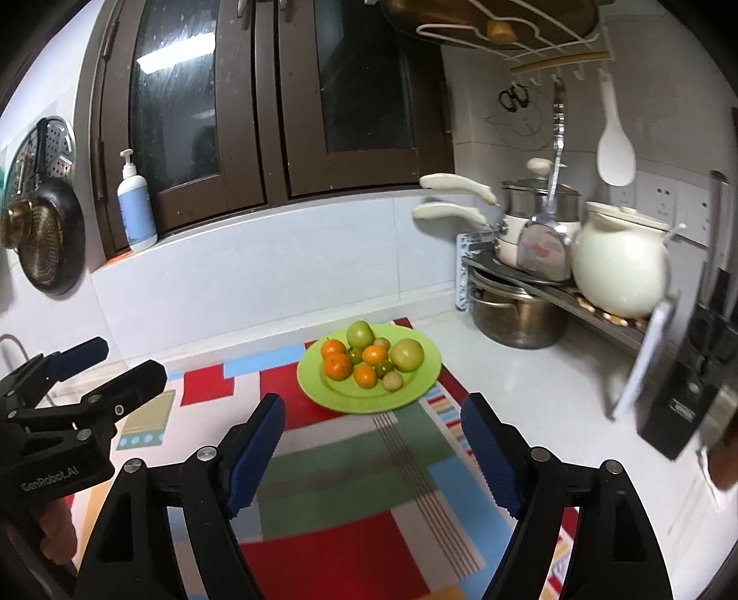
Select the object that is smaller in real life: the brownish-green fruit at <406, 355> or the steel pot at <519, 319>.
brownish-green fruit
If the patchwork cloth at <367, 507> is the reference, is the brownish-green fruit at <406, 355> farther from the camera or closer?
farther
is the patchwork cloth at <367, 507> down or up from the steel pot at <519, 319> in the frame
down
